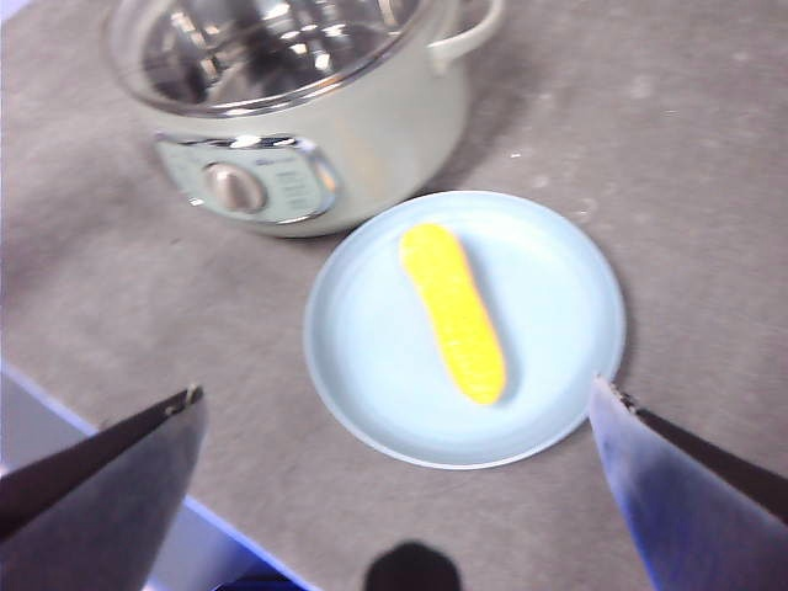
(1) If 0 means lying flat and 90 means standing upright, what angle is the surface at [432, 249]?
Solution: 3 degrees.
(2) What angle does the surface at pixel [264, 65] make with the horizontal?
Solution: 48 degrees.
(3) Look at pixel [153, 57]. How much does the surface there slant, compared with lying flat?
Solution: 68 degrees.
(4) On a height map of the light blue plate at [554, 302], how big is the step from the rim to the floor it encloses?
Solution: 0.02 m.
